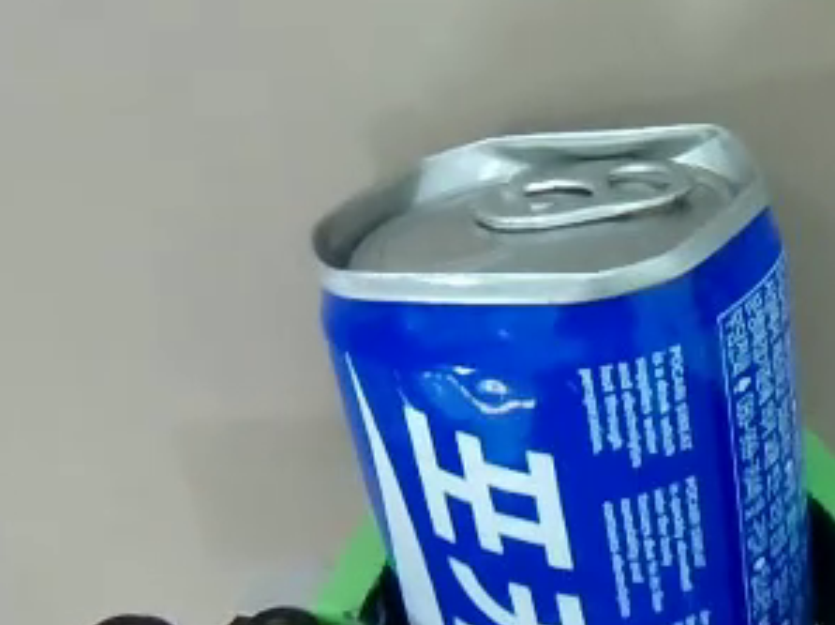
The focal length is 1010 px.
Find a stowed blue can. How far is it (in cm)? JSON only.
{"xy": [558, 311], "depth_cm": 8.9}
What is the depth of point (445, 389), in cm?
9.2
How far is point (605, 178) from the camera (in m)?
0.114
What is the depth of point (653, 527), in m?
0.094
